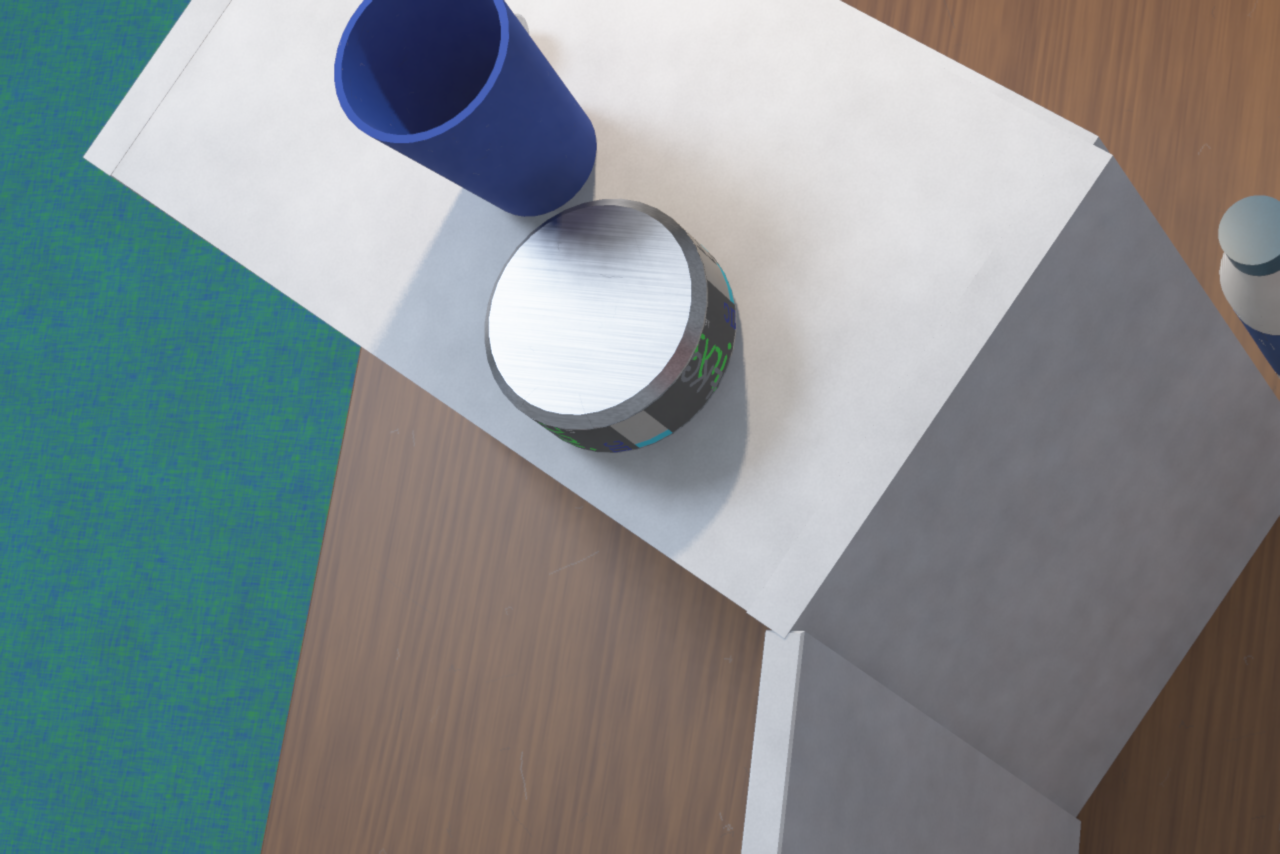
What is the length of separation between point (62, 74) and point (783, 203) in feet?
5.98

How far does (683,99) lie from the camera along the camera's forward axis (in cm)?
103.3

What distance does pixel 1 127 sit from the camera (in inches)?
106.86

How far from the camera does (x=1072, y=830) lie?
4.023 feet

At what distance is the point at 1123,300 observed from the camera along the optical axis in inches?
40.08

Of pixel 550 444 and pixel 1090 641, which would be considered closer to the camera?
pixel 550 444

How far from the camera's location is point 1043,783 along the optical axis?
1.19 m

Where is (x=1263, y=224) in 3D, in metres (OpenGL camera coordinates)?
(0.250, 0.081, -1.140)

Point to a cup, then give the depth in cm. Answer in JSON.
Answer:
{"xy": [438, 75], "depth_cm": 102.6}

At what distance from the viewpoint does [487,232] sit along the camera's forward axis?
105.1 centimetres

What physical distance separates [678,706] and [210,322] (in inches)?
50.59

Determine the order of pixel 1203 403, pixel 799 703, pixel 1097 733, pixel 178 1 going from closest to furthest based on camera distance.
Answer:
pixel 799 703
pixel 1203 403
pixel 1097 733
pixel 178 1

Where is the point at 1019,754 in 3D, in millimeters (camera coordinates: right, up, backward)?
(154, -133, -1157)

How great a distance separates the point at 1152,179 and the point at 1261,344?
14.1 cm

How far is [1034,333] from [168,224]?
171.8cm

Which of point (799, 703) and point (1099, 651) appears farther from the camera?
point (1099, 651)

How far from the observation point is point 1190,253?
51.30 inches

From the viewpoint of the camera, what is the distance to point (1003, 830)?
1.14 metres
